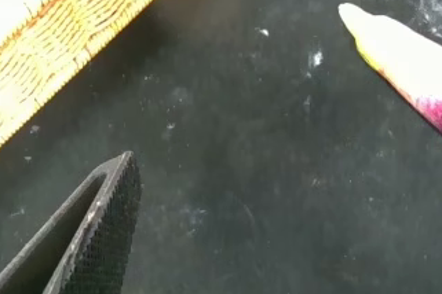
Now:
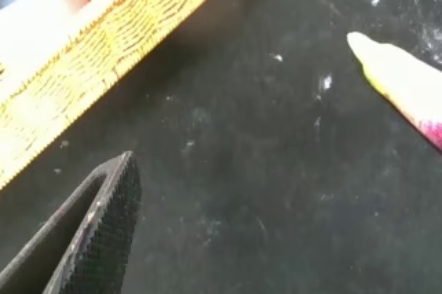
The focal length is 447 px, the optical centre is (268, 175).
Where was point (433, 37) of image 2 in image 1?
[430, 8]
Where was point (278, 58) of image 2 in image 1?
[264, 32]
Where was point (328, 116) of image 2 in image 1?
[319, 94]
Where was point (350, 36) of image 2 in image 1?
[341, 8]
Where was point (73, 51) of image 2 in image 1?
[36, 27]
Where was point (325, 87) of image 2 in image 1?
[315, 63]
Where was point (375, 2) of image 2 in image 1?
out of view
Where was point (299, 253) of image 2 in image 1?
[289, 242]
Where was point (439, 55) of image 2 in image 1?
[438, 28]
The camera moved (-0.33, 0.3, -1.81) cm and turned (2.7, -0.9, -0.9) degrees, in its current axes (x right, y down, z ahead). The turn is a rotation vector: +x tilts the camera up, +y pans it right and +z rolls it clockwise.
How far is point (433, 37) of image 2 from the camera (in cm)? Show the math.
Match in image 1: (430, 8)
Lens distortion: small
With the camera's turn undone = (430, 8) rotated by (-2.7, 0.9, 0.9) degrees = (438, 33)
Shift in x = 438 - 433 = 5 px, too small to triangulate
Depth ≈ 29.4 cm
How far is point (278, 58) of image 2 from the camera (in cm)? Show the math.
Match in image 1: (264, 32)
Lens distortion: small
With the camera's turn undone = (264, 32) rotated by (-2.7, 0.9, 0.9) degrees = (273, 55)
Shift in x = 273 - 278 = -5 px, too small to triangulate
Depth ≈ 29.0 cm
